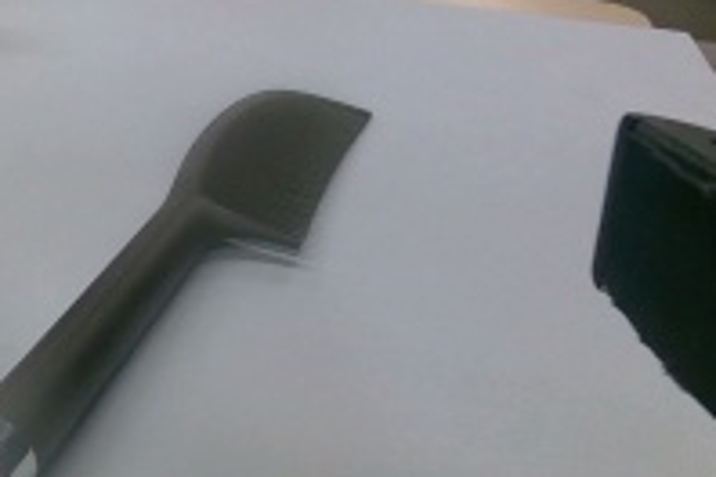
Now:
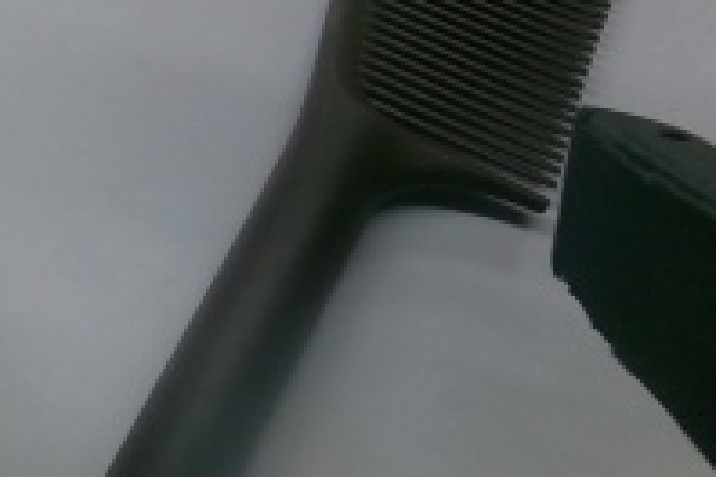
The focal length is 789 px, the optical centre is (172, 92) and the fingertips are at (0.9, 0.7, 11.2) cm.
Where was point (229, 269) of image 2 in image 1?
[112, 269]
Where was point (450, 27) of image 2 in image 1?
[248, 176]
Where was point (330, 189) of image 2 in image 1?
[179, 232]
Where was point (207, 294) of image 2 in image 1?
[95, 280]
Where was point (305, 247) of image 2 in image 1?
[159, 258]
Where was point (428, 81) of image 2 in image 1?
[237, 196]
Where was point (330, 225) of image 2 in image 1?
[176, 250]
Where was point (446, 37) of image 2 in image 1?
[247, 180]
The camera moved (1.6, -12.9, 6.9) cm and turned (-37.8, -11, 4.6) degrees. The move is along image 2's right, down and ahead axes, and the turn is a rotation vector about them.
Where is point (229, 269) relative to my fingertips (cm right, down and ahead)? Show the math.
In image 1: (112, 269)
Lens distortion: small
Corrected for the turn = (112, 269) rotated by (37.8, 11, -4.6) degrees = (264, -282)
Shift in y = -282 − 269 = -551 px
Pixels from centre = -282 − 92 = -374 px
Depth = (focal length × move down − pixels from centre × move ahead) ÷ shift = (789 × (-12.9) − (-374) × 6.9) ÷ (-551) = (-10178.1 − (-2580.6)) ÷ (-551) = -7597.5 ÷ (-551) = 13.8 cm
Right of the camera = (x − centre x) × depth ÷ focal length = (229 − 172) × 13.8 ÷ 789 = 1.0 cm
Down from the camera = (y − centre y) × depth ÷ focal length = (269 − 92) × 13.8 ÷ 789 = 3.1 cm
From the fingertips = (right, down, depth) − fingertips = (1.0, 3.1, 13.8) − (0.9, 0.7, 11.2) = (0.1, 2.4, 2.6) cm
Between the fingers? no
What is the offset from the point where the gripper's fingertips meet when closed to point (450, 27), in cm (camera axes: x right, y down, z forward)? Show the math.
In image 1: (248, 176)
Lens distortion: small
Corrected for the turn = (248, 176) rotated by (37.8, 11, -4.6) degrees = (423, -422)
Shift in y = -422 − 27 = -449 px
Pixels from centre = -422 − 92 = -514 px
Depth = (focal length × move down − pixels from centre × move ahead) ÷ shift = (789 × (-12.9) − (-514) × 6.9) ÷ (-449) = (-10178.1 − (-3546.6)) ÷ (-449) = -6631.5 ÷ (-449) = 14.8 cm
Right of the camera = (x − centre x) × depth ÷ focal length = (450 − 172) × 14.8 ÷ 789 = 5.2 cm
Down from the camera = (y − centre y) × depth ÷ focal length = (27 − 92) × 14.8 ÷ 789 = -1.2 cm
From the fingertips = (right, down, depth) − fingertips = (5.2, -1.2, 14.8) − (0.9, 0.7, 11.2) = (4.3, -1.9, 3.6) cm
Between the fingers? no
